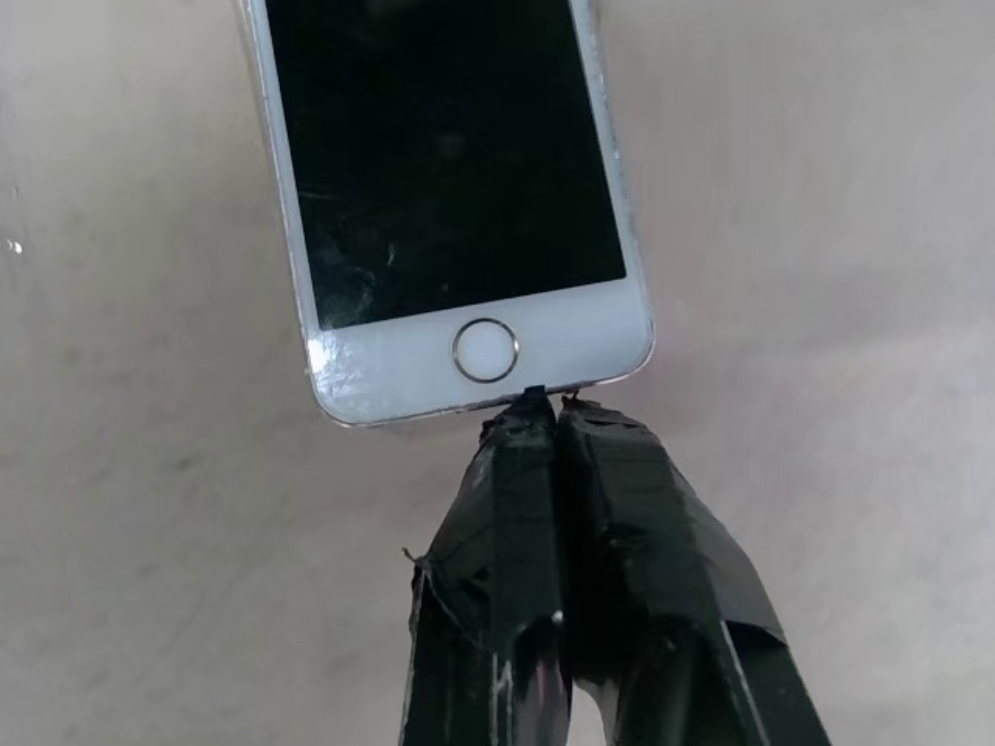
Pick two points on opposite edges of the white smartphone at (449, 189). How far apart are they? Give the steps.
Real size ≈ 5.8 cm
Edge pixels: (285, 217), (618, 161)
Apparent size = sqrt((618 - 285)^2 + (217 - 161)^2) = 338 px
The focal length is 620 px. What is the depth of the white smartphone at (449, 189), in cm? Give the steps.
Depth = focal length * real size / apparent size = 620 * 5.8 / 338 = 10.6 cm
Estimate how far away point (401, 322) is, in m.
0.10
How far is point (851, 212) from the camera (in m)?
0.12
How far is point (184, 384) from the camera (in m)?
0.11
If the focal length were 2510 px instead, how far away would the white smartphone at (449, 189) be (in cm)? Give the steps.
Depth = focal length * real size / apparent size = 2510 * 5.8 / 338 = 43.1 cm
